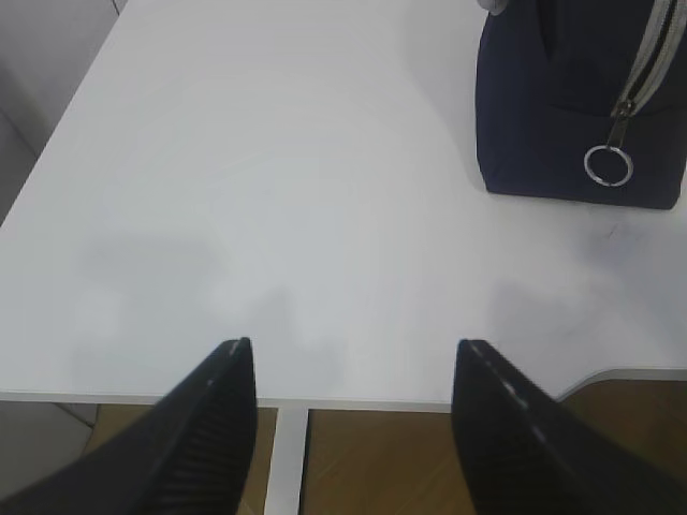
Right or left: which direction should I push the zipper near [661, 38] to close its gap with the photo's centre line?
Left
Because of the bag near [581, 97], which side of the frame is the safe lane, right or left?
Left
